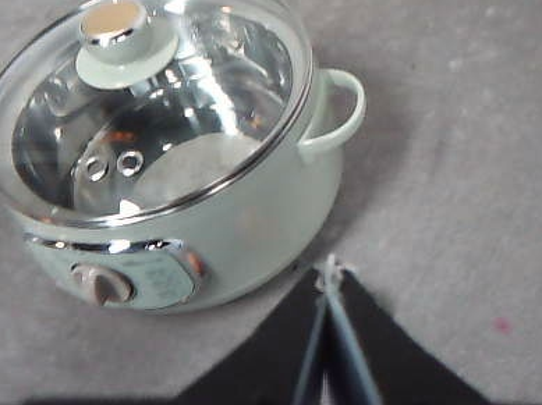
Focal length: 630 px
Find: distance between gripper tips and the pot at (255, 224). (Unit: centimeters) Round it. Digits only.
Answer:
28
